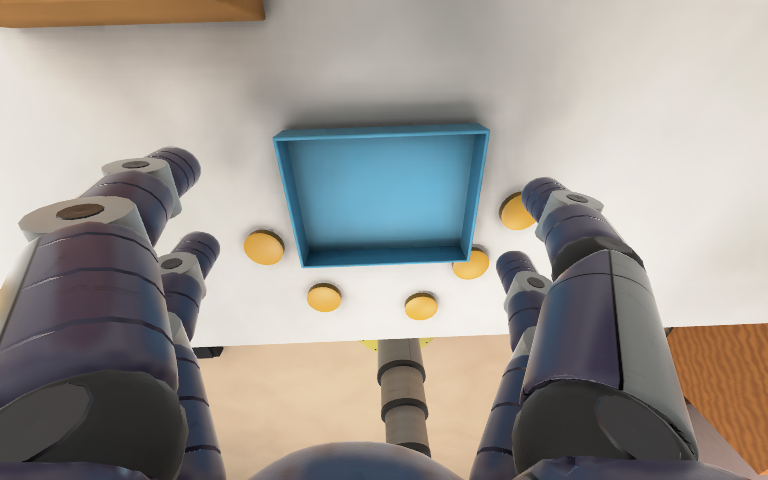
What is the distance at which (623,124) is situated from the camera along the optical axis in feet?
0.773

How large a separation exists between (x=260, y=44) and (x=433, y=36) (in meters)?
0.122

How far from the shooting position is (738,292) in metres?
0.341

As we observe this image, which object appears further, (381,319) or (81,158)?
(381,319)

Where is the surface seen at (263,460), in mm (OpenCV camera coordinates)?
(-913, 1670, 2156)

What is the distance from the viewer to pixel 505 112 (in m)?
0.228

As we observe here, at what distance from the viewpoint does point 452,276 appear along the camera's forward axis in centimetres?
31.5

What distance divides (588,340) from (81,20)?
295 mm

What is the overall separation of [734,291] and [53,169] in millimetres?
716

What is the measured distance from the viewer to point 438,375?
5.425 ft

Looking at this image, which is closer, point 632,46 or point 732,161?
point 632,46

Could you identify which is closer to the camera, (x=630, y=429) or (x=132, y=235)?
(x=630, y=429)

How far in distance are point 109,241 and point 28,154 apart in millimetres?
271

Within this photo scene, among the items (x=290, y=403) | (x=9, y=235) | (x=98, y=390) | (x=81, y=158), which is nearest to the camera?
(x=98, y=390)

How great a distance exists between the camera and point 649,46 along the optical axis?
207 millimetres

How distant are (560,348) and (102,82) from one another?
1.049 feet

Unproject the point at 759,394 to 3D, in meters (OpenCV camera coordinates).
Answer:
(1.497, 0.616, 1.135)

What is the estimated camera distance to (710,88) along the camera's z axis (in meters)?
0.223

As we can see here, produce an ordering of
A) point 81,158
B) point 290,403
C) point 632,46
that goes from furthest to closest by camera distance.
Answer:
point 290,403 > point 81,158 > point 632,46

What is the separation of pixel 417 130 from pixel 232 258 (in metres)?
0.223

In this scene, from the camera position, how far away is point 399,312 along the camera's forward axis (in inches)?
13.47

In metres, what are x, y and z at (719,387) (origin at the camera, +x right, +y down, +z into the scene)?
(1.497, 0.658, 1.271)

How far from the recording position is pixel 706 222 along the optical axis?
0.288m
